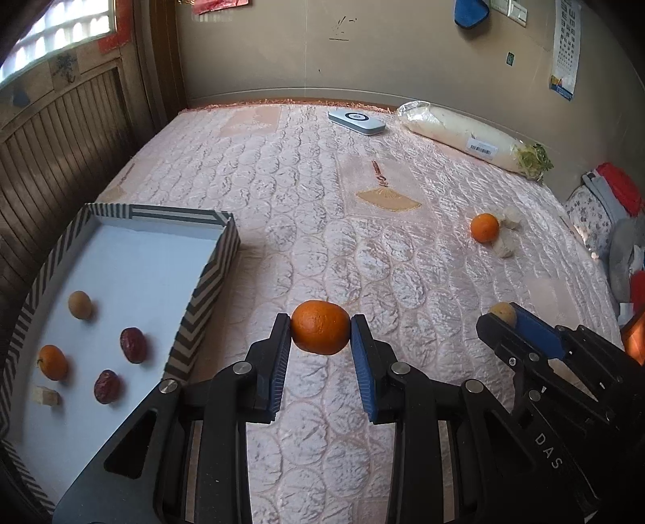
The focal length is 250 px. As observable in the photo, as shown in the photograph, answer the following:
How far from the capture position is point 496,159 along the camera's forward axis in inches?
13.37

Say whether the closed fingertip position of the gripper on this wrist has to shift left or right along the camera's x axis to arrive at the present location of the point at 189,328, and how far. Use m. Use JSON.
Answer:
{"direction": "left", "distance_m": 0.082}

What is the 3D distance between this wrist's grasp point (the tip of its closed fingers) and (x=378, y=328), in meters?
0.07

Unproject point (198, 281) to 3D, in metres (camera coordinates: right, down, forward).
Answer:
(-0.078, 0.012, 0.148)

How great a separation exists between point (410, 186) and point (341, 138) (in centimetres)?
14.4

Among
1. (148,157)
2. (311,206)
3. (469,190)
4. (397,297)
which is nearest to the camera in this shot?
(397,297)

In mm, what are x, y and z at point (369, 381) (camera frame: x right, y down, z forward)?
(17, 40, 76)

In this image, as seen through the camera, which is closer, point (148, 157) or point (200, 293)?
point (200, 293)

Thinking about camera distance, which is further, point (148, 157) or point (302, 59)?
point (302, 59)

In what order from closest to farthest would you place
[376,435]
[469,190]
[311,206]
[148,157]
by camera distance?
[376,435], [311,206], [469,190], [148,157]

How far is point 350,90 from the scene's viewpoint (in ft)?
1.96

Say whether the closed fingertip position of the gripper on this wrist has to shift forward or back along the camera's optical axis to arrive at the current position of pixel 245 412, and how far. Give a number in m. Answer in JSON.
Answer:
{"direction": "back", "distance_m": 0.065}

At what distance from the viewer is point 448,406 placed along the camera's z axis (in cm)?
6.3

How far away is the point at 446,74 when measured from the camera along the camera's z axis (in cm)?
51.7

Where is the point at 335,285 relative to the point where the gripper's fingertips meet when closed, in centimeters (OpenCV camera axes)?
(1.3, -1.8, 6.5)

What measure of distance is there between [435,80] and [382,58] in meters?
0.18

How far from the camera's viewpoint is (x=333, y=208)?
251 mm

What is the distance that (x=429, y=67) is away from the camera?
1.675 ft

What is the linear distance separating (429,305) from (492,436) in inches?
5.84

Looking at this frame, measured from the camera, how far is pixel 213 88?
22.08 inches

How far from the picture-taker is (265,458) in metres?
0.12

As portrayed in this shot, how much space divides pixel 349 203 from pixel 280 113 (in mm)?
294

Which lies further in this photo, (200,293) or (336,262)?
(336,262)

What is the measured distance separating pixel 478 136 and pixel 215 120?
0.49m

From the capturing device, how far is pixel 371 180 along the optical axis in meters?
0.29

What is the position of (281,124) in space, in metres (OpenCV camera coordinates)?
(-0.065, -0.240, 0.379)

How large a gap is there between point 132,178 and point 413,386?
1.394 feet
